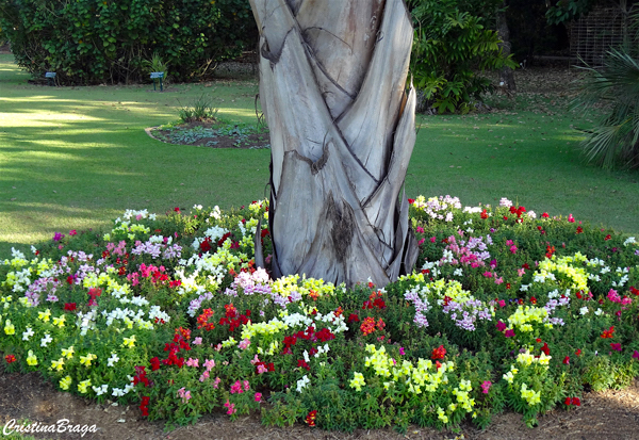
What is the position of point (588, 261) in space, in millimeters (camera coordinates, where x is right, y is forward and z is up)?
(1897, 4262, -293)

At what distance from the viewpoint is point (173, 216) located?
5.35 m

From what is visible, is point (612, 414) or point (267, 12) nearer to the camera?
point (612, 414)

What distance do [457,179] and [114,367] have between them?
565 centimetres

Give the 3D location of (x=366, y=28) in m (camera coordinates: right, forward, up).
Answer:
(0.29, 3.69, 1.17)

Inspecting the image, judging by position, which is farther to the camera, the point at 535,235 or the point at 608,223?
the point at 608,223

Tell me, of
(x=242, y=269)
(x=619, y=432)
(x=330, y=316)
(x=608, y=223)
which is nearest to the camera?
(x=619, y=432)

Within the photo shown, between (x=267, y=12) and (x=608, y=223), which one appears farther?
(x=608, y=223)

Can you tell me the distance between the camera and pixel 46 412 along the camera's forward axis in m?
2.95

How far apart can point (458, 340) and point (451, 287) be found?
414mm

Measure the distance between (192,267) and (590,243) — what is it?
3073 mm

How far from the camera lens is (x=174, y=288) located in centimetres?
380

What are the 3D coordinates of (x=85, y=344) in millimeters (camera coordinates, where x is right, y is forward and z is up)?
(-1186, 3064, -632)

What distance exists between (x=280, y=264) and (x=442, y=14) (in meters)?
9.85

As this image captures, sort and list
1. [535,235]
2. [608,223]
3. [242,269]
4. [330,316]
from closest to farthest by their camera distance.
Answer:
[330,316], [242,269], [535,235], [608,223]

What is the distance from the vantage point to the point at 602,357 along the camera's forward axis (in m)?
3.17

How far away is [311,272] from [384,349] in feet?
3.13

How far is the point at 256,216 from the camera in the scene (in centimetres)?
535

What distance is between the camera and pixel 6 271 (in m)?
4.17

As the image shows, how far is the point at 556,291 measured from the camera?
3.74 metres

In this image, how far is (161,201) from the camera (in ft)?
22.2

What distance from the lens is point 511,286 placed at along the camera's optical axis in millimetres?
3936

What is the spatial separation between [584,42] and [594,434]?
21.8 m
